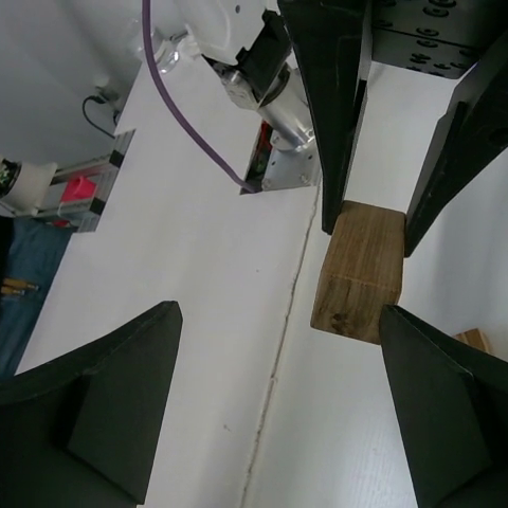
I need the width of the longer brown grained wooden block at pixel (x=362, y=272).
(a) 4.3 cm (b) 2.8 cm
Answer: b
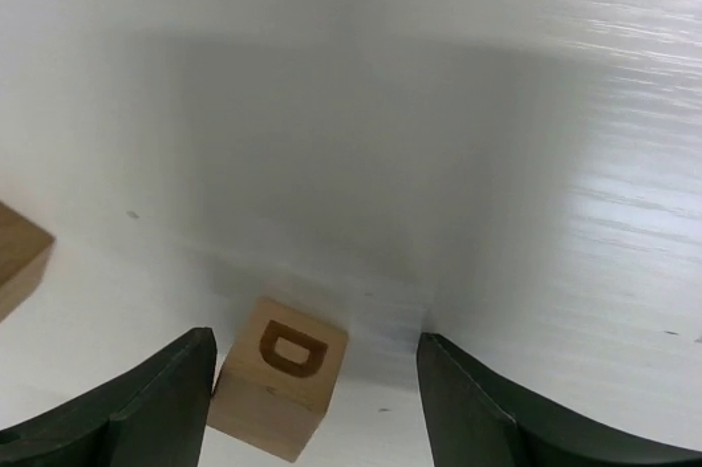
I need the width of the wooden cube at pixel (x=283, y=361).
(a) 4.3 cm (b) 2.8 cm
Answer: b
